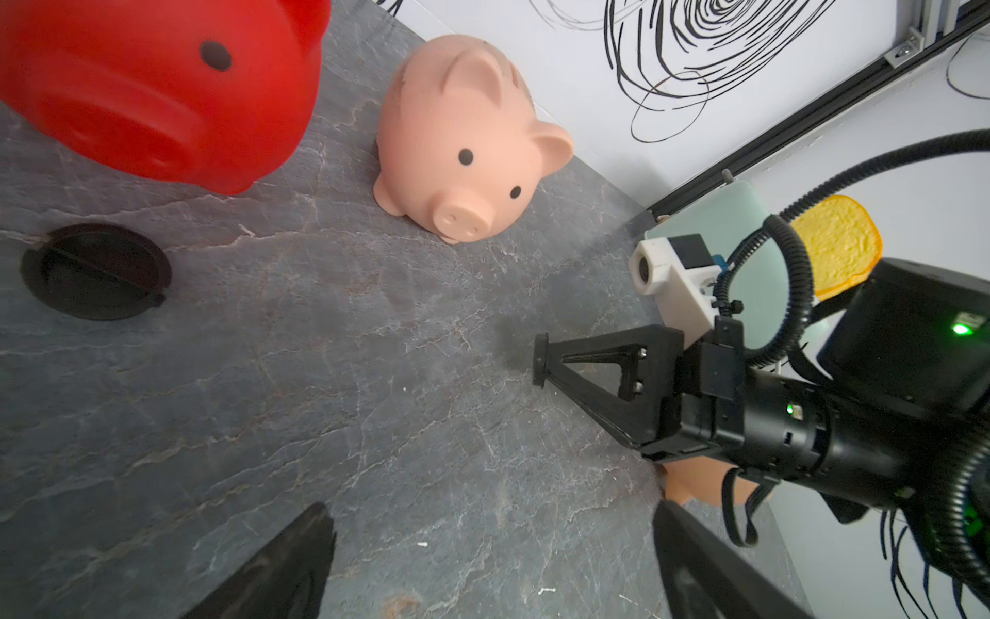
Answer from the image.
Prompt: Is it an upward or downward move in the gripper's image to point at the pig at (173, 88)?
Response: It's up.

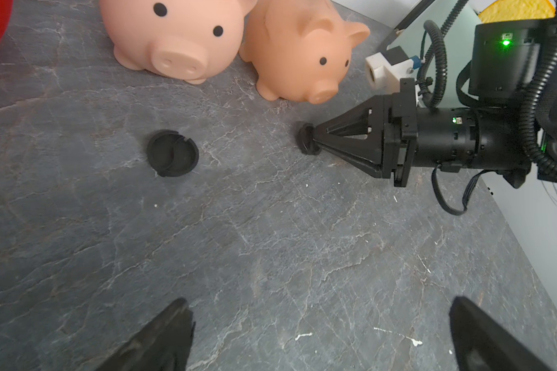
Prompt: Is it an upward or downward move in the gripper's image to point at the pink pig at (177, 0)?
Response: It's up.

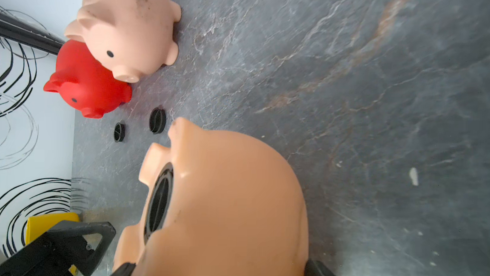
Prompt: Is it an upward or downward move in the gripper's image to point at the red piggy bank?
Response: It's up.

